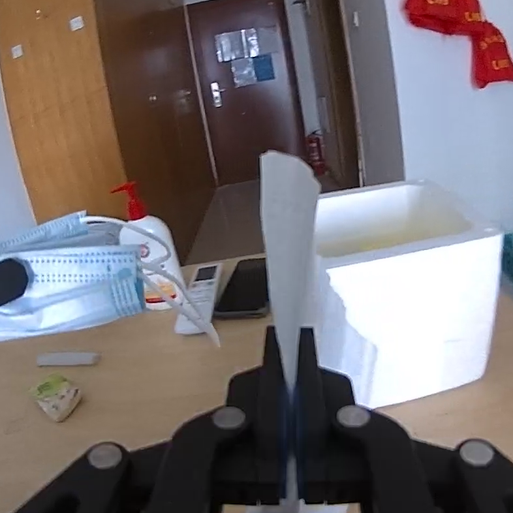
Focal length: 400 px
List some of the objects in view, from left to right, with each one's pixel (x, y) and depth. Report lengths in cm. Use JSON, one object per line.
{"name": "white pump bottle", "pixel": [138, 215], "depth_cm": 54.1}
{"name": "white remote control", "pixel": [202, 290], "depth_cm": 58.7}
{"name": "black smartphone", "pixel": [245, 294], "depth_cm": 57.7}
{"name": "white foam box", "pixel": [406, 287], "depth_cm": 29.8}

